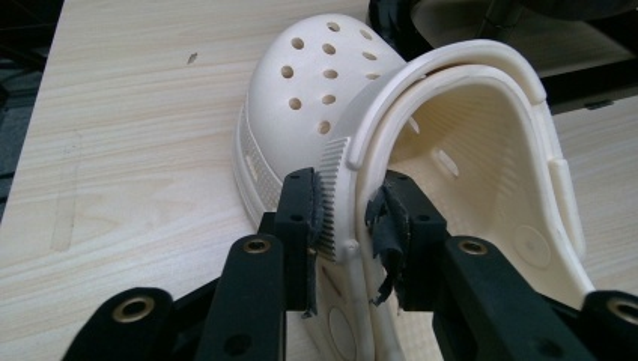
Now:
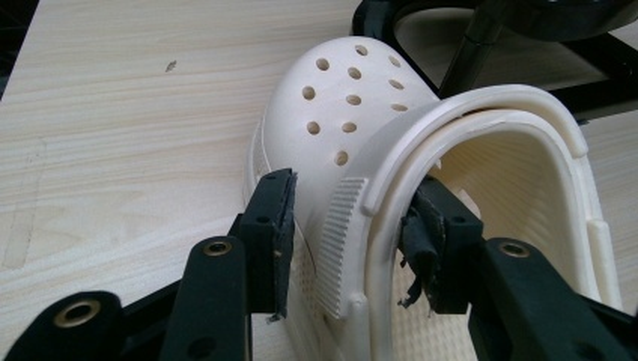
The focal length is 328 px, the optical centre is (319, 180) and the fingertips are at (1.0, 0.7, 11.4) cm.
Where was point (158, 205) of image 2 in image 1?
[187, 191]
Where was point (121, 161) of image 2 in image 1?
[150, 151]
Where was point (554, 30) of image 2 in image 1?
[578, 9]
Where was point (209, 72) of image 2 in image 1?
[229, 63]
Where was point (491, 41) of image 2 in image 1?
[511, 22]
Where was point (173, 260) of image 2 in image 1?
[204, 243]
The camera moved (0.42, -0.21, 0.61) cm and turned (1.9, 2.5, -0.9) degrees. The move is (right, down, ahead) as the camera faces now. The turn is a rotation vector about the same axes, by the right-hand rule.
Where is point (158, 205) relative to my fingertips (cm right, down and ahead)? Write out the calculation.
Same point in image 1: (187, 191)
Lens distortion: small
Corrected for the turn = (187, 191) rotated by (-1.9, -2.5, 0.9) degrees = (170, 200)
Disparity in x = 170 - 158 = 12 px
Pixels from centre = 170 - 319 = -149 px
Depth = (focal length · move right - pixels from centre · move ahead) / disparity = (328 · 0.42 - (-149) · 0.61) / 12 = (137.76 - (-90.89)) / 12 = 228.65 / 12 = 19.1 cm
Right of the camera = (x - centre x) · depth / focal length = (158 - 319) · 19.1 / 328 = -9.4 cm
Down from the camera = (y - centre y) · depth / focal length = (205 - 180) · 19.1 / 328 = 1.5 cm
From the fingertips = (right, down, depth) - fingertips = (-9.4, 1.5, 19.1) - (1.0, 0.7, 11.4) = (-10.4, 0.8, 7.7) cm
Would the fingertips close on that exact spot? no
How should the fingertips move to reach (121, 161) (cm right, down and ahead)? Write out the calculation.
Same point in image 1: (150, 151)
Lens distortion: small, but the point shifts too little to triangulate reliably
Estimated depth ≈ 20.0 cm
Right of the camera = (x - centre x) · depth / focal length = (121 - 319) · 20.0 / 328 = -12.1 cm
Down from the camera = (y - centre y) · depth / focal length = (161 - 180) · 20.0 / 328 = -1.2 cm
From the fingertips = (right, down, depth) - fingertips = (-12.1, -1.2, 20.0) - (1.0, 0.7, 11.4) = (-13.1, -1.9, 8.6) cm
Would the fingertips close on that exact spot? no
